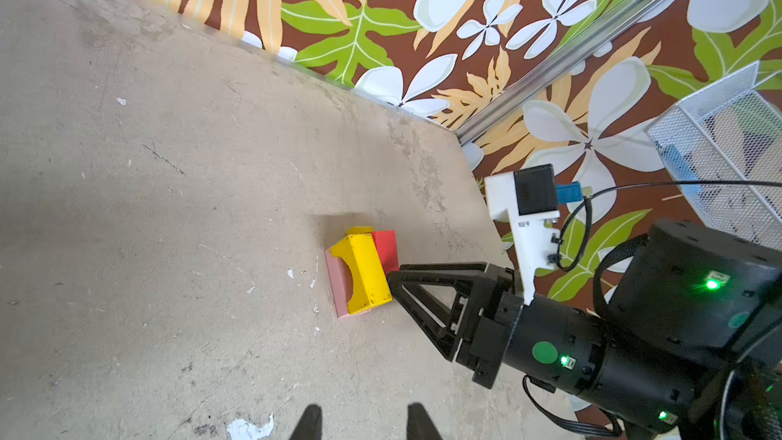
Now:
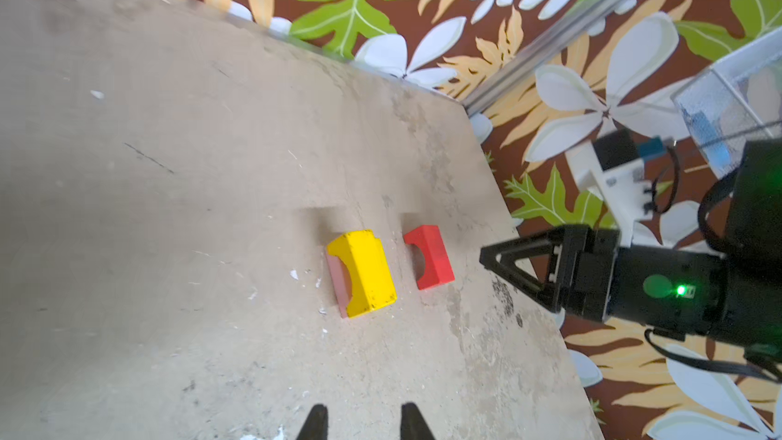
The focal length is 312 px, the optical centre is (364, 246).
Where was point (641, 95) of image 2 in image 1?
[619, 129]
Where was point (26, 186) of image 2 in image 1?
[54, 175]
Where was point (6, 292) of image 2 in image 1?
[29, 265]
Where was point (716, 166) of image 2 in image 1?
[689, 197]
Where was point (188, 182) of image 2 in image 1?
[197, 182]
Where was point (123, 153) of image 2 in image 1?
[141, 153]
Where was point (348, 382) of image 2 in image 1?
[338, 379]
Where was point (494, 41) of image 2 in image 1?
[484, 77]
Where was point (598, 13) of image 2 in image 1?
[579, 55]
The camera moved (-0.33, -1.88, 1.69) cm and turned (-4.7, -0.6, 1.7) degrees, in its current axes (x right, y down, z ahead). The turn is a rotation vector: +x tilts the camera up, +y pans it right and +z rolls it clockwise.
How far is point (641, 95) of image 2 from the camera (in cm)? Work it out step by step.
Same point in image 1: (619, 129)
Lens distortion: small, but non-square pixels can throw off triangulation
Estimated depth ~ 50.2 cm
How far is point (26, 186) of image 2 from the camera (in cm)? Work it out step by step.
Same point in image 1: (54, 175)
Lens distortion: small
With the camera's turn undone = (54, 175) rotated by (4.7, 0.6, -1.7) degrees = (52, 158)
Parallax in y = 158 - 186 = -28 px
Pixels from centre = 158 - 246 = -88 px
Depth = (focal length * move down - pixels from centre * move ahead) / parallax = (312 * (-1.88) - (-88) * 1.69) / (-28) = (-586.56 - (-148.72)) / (-28) = -437.84 / (-28) = 15.6 cm
